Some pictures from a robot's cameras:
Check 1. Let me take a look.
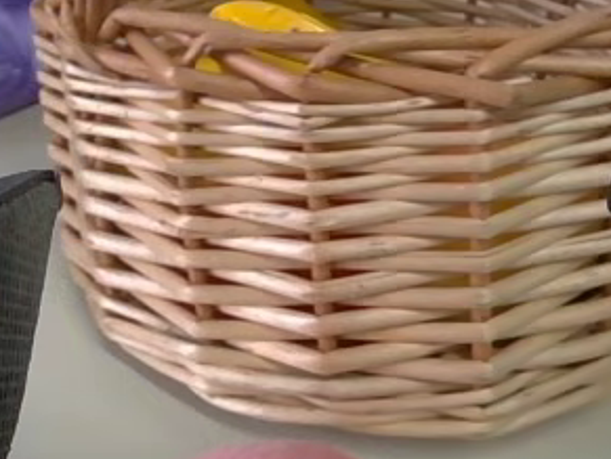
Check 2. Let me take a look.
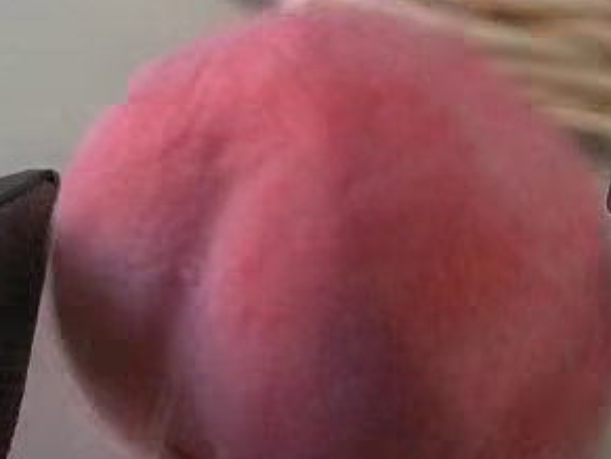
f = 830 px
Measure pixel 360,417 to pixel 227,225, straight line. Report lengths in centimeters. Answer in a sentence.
The distance is about 2 cm.

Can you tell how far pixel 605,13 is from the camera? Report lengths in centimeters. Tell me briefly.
Somewhere near 14 cm.

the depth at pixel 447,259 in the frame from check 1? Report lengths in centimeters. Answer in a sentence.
The camera is 18 cm from pixel 447,259 in the frame from check 1.

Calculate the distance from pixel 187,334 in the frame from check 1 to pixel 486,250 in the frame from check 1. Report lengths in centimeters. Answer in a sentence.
It comes to 8 cm.

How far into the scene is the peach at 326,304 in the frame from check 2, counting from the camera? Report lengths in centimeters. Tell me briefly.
Around 7 cm.

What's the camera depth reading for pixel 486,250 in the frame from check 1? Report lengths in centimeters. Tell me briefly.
Somewhere near 18 cm.

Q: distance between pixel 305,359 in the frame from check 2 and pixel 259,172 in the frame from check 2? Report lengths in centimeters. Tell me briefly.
approx 2 cm

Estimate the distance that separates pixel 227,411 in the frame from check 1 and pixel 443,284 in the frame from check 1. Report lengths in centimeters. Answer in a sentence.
That's roughly 7 cm.

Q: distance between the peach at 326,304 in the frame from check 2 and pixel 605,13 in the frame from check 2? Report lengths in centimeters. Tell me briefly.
9 cm or so.

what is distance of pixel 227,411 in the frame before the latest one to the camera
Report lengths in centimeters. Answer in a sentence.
It's roughly 22 cm from the lens.

